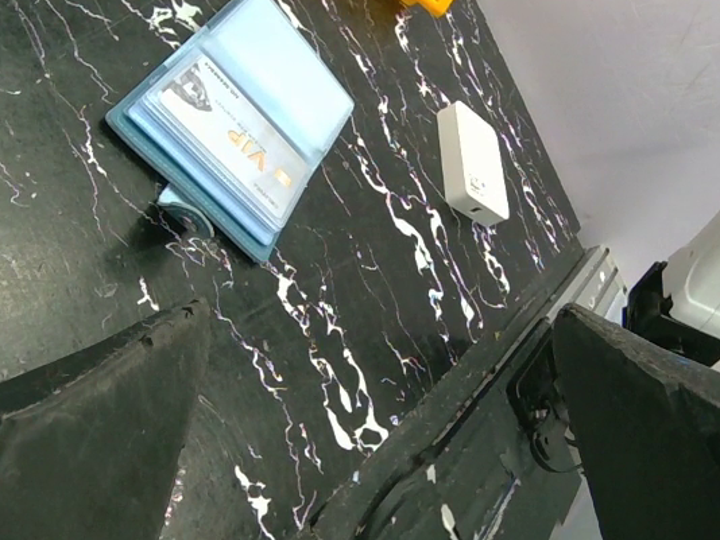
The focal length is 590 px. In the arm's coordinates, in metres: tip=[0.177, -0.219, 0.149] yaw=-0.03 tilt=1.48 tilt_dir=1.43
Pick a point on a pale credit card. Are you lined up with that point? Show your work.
Pale credit card: pixel (202, 100)
Spot straight below the gripper: (109, 410)
Offset right in the image ~ 0.000 m
Offset up in the image ~ 0.158 m
Image right, in the arm's axes = (cos(yaw), sin(yaw)) = (cos(-0.03), sin(-0.03)) = (1.000, -0.030)
Image up, in the arm's axes = (-sin(yaw), cos(yaw)) = (0.030, 1.000)
Move = offset right * image right + offset up * image up = 0.000 * (1.000, -0.030) + 0.158 * (0.030, 1.000) = (0.005, 0.158) m
Target = tip + move = (0.177, -0.219) + (0.005, 0.158) = (0.182, -0.061) m
Length of the move = sqrt(0.005**2 + 0.158**2) = 0.158 m
Lined up (within 0.02 m)? 0.158 >= 0.02, so no
